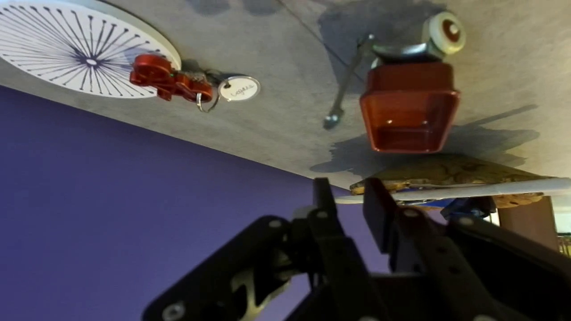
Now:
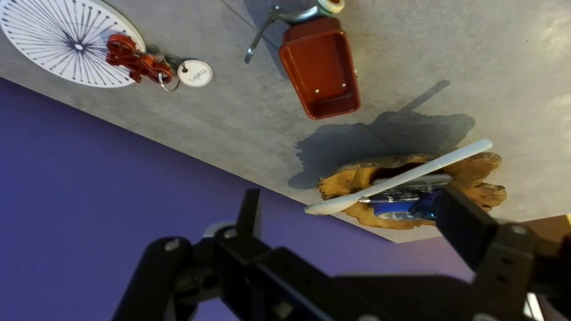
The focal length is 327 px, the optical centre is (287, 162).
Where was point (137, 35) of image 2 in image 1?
[173, 53]
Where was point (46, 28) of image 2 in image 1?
[47, 42]
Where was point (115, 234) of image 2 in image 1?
[137, 248]
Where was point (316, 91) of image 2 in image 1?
[389, 121]
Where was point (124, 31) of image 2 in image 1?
[157, 50]
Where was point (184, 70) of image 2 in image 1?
[227, 86]
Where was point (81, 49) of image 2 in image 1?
[94, 64]
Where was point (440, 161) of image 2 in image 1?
[504, 188]
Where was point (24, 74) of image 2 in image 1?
[13, 80]
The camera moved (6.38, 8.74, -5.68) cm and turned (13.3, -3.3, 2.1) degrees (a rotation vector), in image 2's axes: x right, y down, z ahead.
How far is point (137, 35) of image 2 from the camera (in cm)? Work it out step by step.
Same point in image 1: (173, 53)
Lens distortion: small
Corrected for the turn = (173, 53) rotated by (-13.3, 3.3, -2.1) degrees = (196, 137)
Parallax in y = 137 - 35 = 102 px
Pixels from centre = 137 - 162 = -25 px
Depth = (focal length * move down - pixels from centre * move ahead) / parallax = (327 * 8.74 - (-25) * (-5.68)) / 102 = (2857.98 - 142) / 102 = 2715.98 / 102 = 26.6 cm
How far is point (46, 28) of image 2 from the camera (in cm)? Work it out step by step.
Same point in image 1: (47, 42)
Lens distortion: small
Corrected for the turn = (47, 42) rotated by (-13.3, 3.3, -2.1) degrees = (83, 133)
Parallax in y = 133 - 28 = 105 px
Pixels from centre = 133 - 162 = -29 px
Depth = (focal length * move down - pixels from centre * move ahead) / parallax = (327 * 8.74 - (-29) * (-5.68)) / 105 = (2857.98 - 164.72) / 105 = 2693.26 / 105 = 25.7 cm
